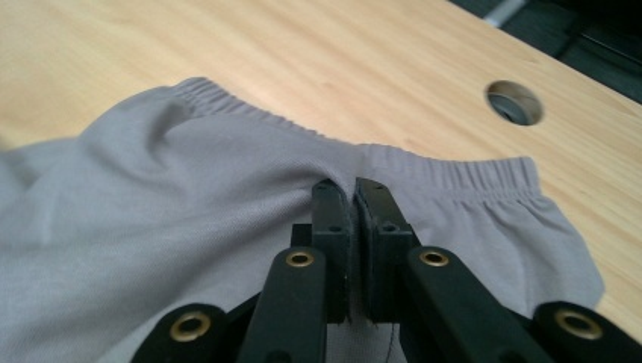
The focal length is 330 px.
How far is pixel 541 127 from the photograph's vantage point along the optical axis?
26.2 centimetres

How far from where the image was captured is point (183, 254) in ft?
0.479

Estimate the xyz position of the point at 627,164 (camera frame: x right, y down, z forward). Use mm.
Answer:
(239, -13, 255)

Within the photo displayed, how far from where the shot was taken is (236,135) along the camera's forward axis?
0.593 feet

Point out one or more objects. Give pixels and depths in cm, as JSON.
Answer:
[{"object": "elastic waistband", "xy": [455, 174], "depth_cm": 21.0}]

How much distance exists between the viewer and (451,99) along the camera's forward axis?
0.264 meters

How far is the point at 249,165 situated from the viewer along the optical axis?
0.549 feet

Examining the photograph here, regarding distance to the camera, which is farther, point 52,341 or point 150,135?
point 150,135

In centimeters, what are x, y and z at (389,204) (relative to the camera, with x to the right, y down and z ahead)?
(1.9, 0.7, 9.1)

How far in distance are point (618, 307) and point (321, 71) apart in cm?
24.9

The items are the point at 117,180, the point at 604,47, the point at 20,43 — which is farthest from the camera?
the point at 604,47

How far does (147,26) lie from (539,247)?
31.8 centimetres

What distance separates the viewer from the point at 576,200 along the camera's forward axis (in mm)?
232

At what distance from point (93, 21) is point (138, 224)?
0.194 m

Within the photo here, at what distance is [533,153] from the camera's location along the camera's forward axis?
24.8 centimetres

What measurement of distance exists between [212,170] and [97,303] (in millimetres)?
77

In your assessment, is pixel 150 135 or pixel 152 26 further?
pixel 152 26

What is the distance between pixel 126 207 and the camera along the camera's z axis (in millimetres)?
167
